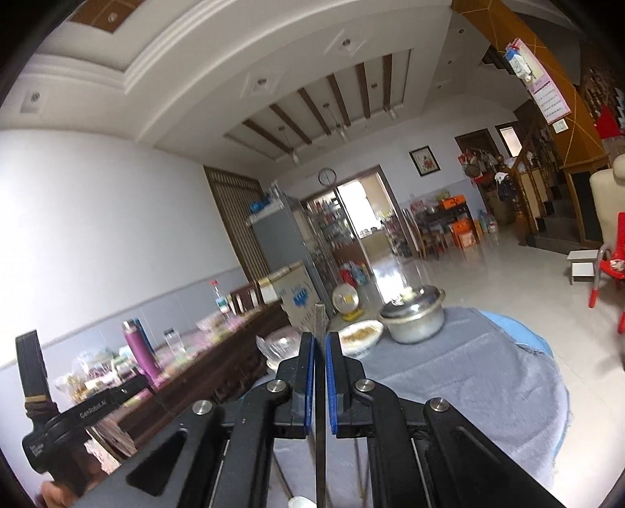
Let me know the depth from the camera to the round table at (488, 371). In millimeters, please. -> 370 mm
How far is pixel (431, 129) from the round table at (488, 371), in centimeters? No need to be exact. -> 523 cm
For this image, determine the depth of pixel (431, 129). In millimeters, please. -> 3915 mm
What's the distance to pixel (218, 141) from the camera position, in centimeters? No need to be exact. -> 252 cm
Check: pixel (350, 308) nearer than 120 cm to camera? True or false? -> false
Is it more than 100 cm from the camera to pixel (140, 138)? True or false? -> true
